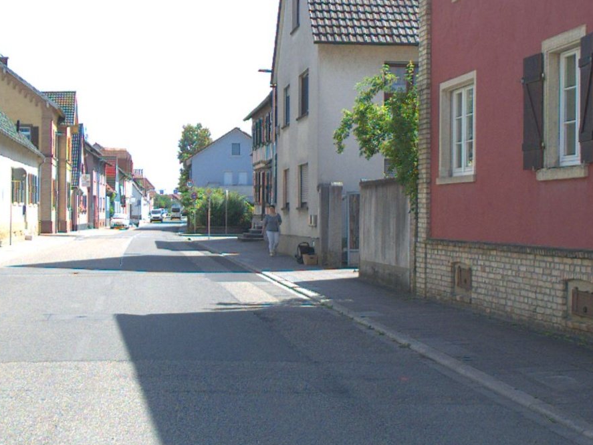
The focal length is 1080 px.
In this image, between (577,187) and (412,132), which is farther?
(412,132)

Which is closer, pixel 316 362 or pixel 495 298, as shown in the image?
pixel 316 362

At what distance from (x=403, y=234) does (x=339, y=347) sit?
815 centimetres

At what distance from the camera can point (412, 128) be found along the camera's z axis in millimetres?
18465

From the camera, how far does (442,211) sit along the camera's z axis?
1790 centimetres

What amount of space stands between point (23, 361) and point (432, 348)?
447cm

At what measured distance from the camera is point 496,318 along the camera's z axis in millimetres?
14983

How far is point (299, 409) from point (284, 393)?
0.76 metres

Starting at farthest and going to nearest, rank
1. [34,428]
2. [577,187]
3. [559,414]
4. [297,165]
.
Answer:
1. [297,165]
2. [577,187]
3. [559,414]
4. [34,428]

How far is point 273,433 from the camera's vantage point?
24.7 ft

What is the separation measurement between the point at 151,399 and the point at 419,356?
13.4 ft

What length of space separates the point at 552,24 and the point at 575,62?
1.84ft

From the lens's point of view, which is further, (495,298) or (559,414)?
(495,298)

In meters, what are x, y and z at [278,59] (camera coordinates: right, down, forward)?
(-0.64, -5.52, 38.37)

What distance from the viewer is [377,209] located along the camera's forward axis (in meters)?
22.5

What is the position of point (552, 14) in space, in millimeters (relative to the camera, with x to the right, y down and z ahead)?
(3192, -2476, 13684)

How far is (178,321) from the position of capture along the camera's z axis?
48.7 ft

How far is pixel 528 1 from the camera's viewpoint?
1435 centimetres

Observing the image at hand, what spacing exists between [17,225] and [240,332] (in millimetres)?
38458

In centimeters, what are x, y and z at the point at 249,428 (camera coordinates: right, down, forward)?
(-34, 139, 765)

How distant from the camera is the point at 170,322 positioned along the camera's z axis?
1474cm

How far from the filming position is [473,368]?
35.0 feet

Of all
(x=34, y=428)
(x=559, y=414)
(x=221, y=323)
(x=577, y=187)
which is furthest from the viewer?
(x=221, y=323)
